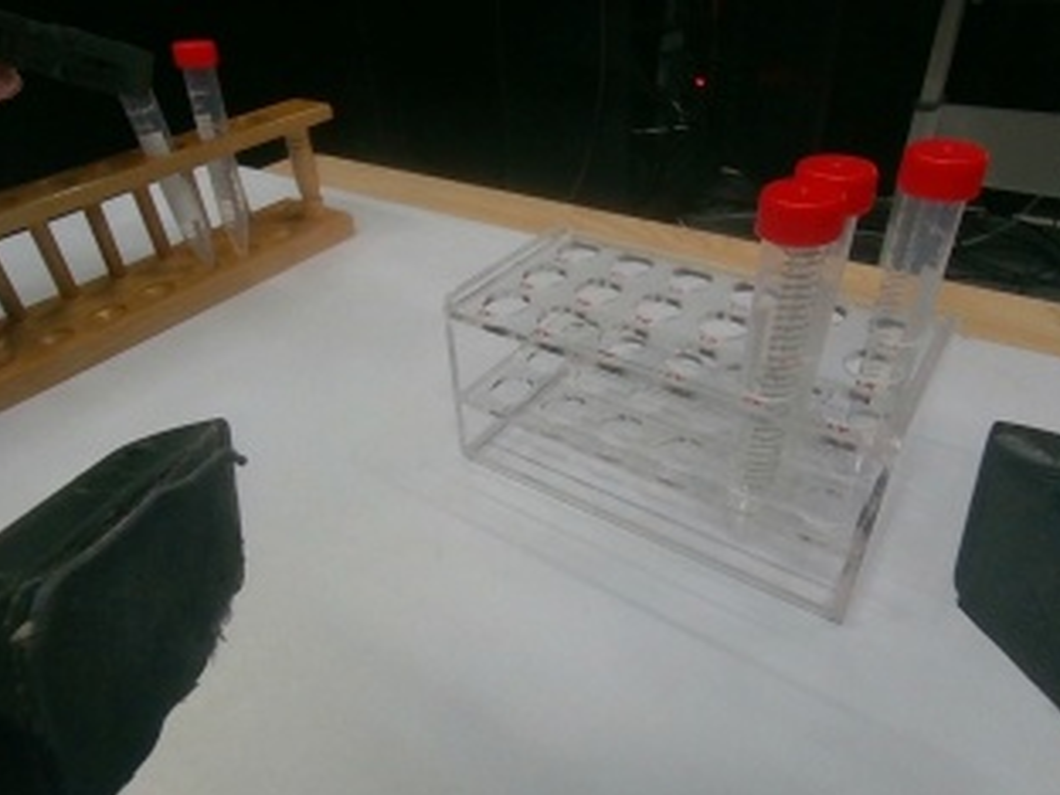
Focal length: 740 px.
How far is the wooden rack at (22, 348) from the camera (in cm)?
36.8
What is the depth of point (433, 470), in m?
0.300
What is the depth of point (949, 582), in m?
0.240
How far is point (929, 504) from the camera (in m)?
0.268
